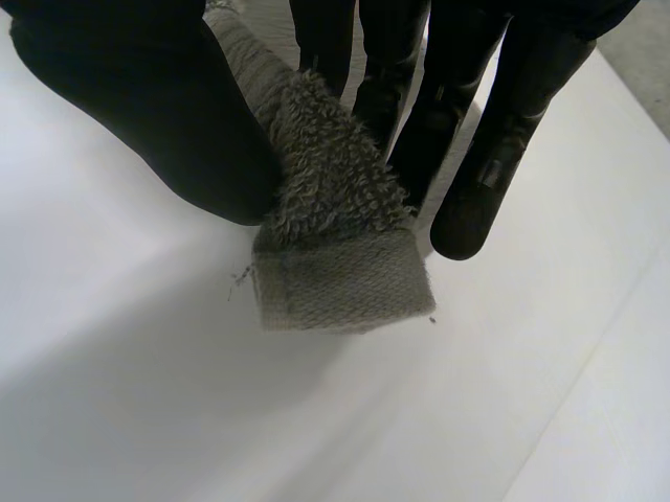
[request] Depth to the point at [152, 382], please. Use mm.
[reply] 188 millimetres
[request] Depth to the point at [139, 231], please. Use mm.
[reply] 202 millimetres
[request] Depth to the point at [143, 218], please. Use mm.
[reply] 205 millimetres
[request] Depth to the point at [447, 303], please. Use mm.
[reply] 281 millimetres
[request] Depth to the point at [172, 472], please. Use mm.
[reply] 181 millimetres
[request] Depth to the point at [619, 480], please. Use mm.
[reply] 298 millimetres
[request] i need the depth for the point at [232, 259]
Use mm.
[reply] 216 millimetres
